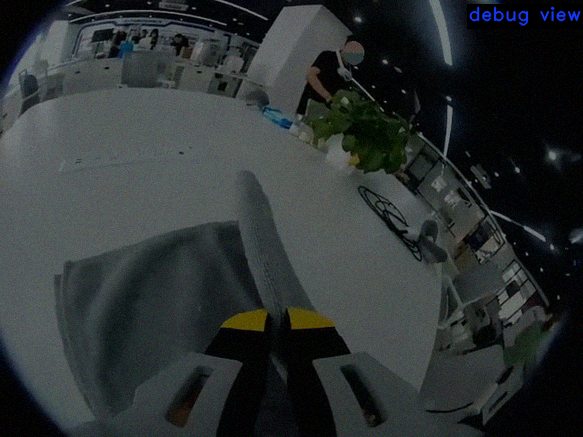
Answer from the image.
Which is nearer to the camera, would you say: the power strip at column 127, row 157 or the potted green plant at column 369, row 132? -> The power strip
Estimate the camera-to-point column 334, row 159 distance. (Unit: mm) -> 659mm
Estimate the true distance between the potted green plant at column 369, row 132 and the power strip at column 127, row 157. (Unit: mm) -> 616mm
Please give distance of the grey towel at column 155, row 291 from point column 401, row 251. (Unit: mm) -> 533mm
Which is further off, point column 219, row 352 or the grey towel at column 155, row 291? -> The grey towel at column 155, row 291
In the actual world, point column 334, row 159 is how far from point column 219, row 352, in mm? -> 691mm
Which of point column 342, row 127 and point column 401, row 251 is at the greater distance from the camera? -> Point column 342, row 127
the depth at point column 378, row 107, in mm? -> 468mm
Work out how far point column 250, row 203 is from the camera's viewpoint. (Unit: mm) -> 160mm
